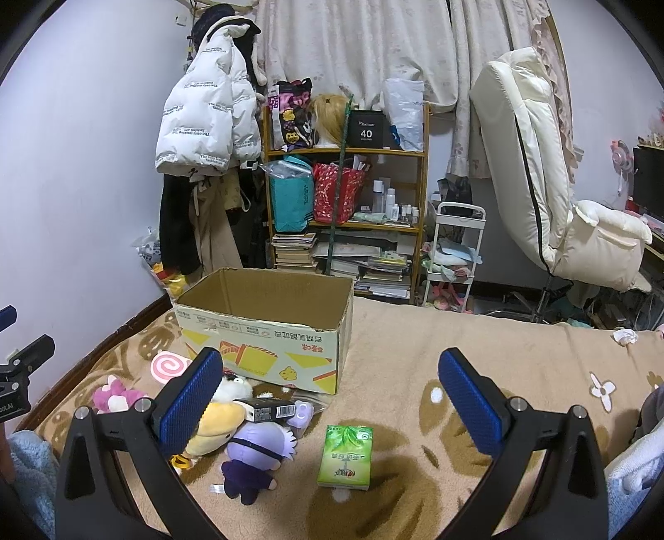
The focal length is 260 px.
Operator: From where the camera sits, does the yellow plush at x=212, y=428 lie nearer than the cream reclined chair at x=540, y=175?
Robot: Yes
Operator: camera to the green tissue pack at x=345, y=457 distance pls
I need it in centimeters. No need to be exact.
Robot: Somewhere near 22 centimeters.
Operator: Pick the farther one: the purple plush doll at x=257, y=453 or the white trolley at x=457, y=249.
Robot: The white trolley lies farther out.
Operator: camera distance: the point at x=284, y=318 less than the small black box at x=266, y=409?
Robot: No
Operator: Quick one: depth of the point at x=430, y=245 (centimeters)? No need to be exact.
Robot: Somewhere near 102 centimeters.
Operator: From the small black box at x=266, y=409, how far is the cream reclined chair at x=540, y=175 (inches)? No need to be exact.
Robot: Roughly 34 inches in a straight line.
